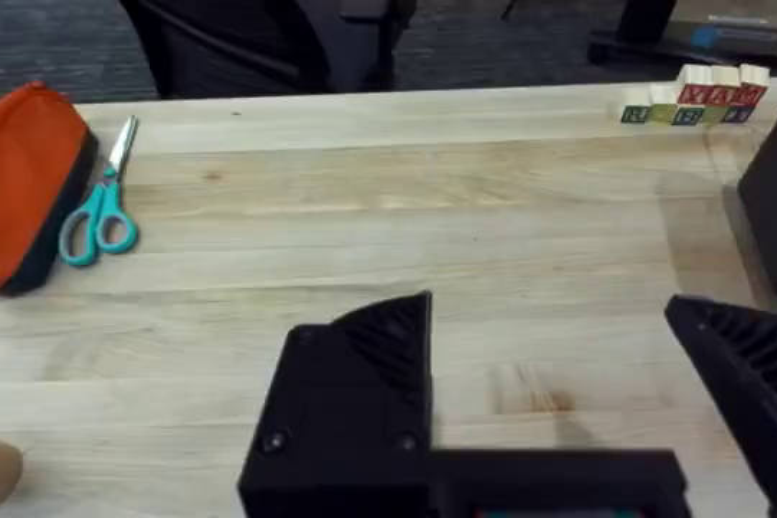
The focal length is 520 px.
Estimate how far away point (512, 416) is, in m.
0.477
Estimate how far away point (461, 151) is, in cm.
62.2
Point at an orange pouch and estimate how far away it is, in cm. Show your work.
Pixel: (36, 138)
Opposite edges: (37, 82), (37, 287)
Size in pixels = 287 - 82 = 205 px
Real size ≈ 22.8 cm
Distance from the camera = focal length * real size / size in pixels = 520 * 22.8 / 205 = 57.8 cm
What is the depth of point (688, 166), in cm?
60.4
